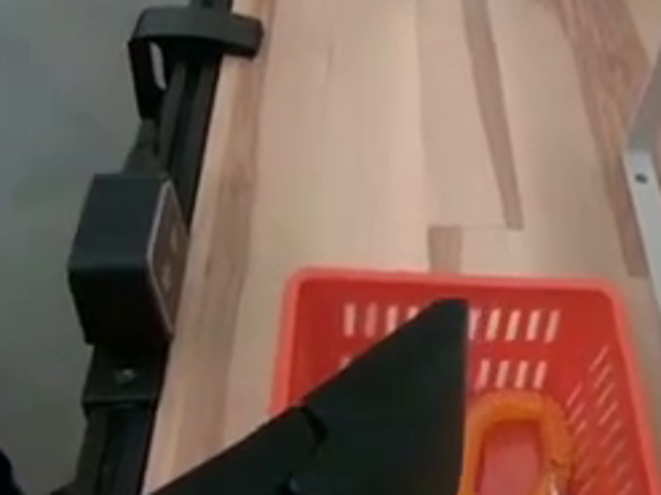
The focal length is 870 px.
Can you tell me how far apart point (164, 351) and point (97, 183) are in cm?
6.5

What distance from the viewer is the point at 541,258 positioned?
1.225 feet

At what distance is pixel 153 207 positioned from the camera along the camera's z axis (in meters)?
0.315

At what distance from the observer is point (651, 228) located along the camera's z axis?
0.384 metres

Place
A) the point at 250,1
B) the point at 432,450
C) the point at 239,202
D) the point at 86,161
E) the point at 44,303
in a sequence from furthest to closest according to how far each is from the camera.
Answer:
1. the point at 86,161
2. the point at 44,303
3. the point at 250,1
4. the point at 239,202
5. the point at 432,450

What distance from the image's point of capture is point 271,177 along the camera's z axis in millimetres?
401

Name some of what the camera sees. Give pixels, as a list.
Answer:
- orange tray [367, 327]

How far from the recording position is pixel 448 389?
9.1 centimetres

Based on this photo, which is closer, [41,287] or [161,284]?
[161,284]

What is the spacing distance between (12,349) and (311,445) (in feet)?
4.444

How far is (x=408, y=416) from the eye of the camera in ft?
0.252

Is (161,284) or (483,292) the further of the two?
(161,284)

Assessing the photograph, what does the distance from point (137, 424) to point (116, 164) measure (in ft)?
4.321

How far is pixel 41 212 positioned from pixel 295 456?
59.87 inches

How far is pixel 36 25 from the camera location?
6.027 feet

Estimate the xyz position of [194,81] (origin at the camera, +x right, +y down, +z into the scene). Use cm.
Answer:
(-6.4, -8.1, 44.4)

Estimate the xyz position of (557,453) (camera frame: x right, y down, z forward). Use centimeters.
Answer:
(7.8, 7.1, 29.4)

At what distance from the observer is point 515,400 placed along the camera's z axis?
0.303 metres
